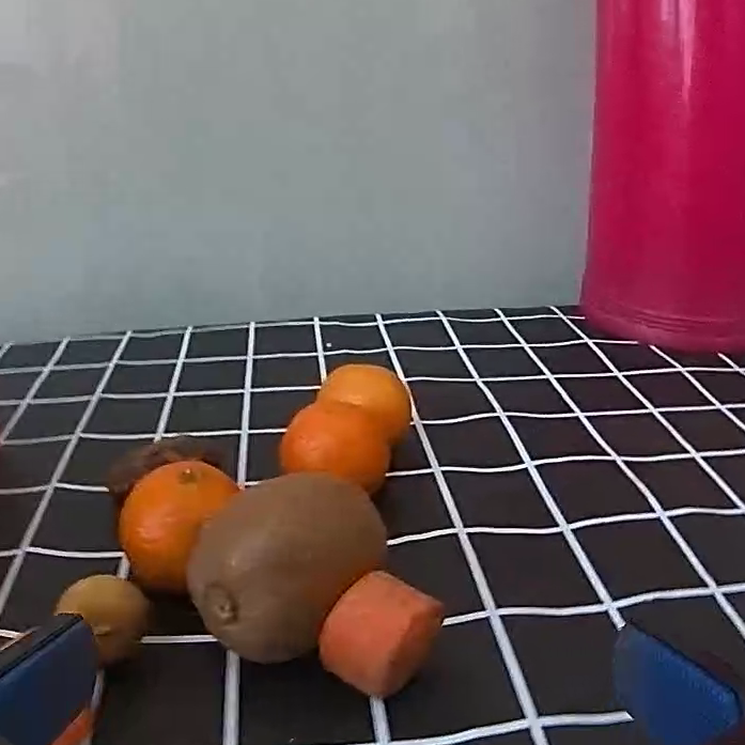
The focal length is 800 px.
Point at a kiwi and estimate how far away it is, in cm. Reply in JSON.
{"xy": [277, 558], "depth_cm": 20.4}
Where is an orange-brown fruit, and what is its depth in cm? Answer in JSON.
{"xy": [330, 437], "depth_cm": 28.8}
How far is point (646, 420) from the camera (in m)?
0.365
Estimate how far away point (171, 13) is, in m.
0.450
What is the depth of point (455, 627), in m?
0.235
